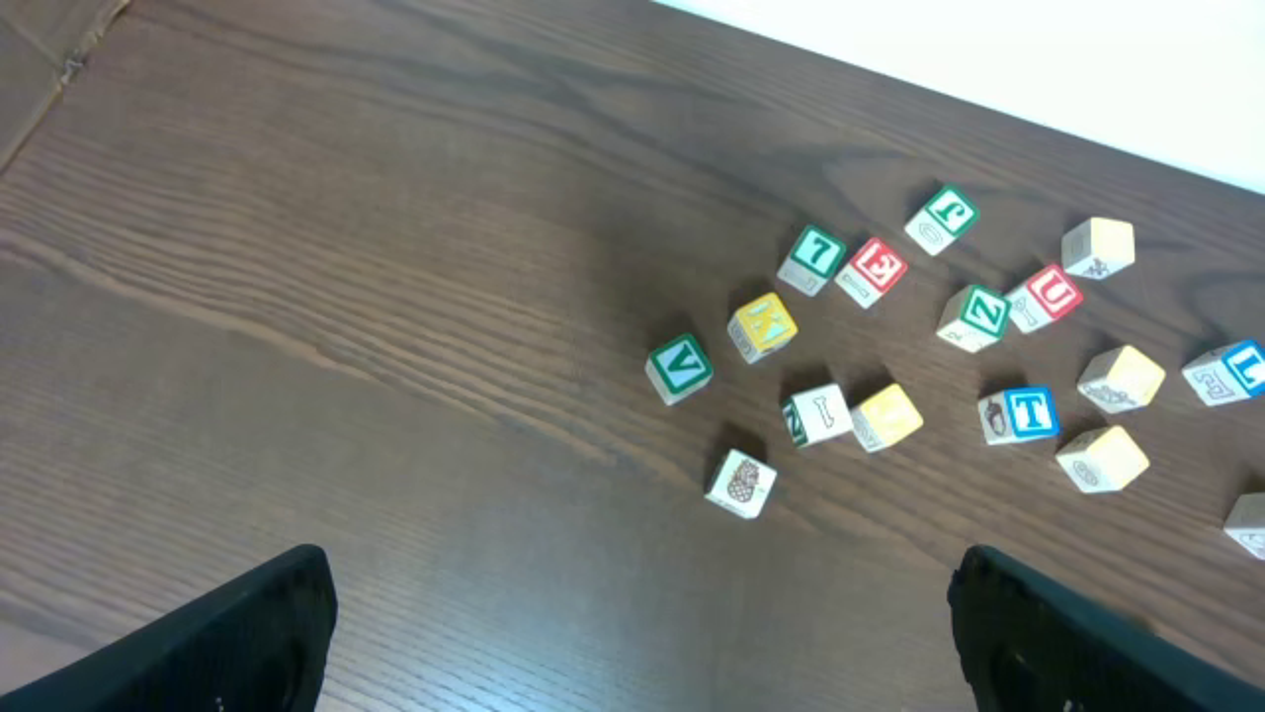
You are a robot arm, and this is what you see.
As a diptych made by cutting this image in two, which panel omits the cube seen at [1103, 461], left or right?
Left.
Which way should the wrist shift in the image, right or left, to go from hovering above the plain wooden block seen at [744, 477] to hovering above the cube seen at [1103, 461]?
Right.
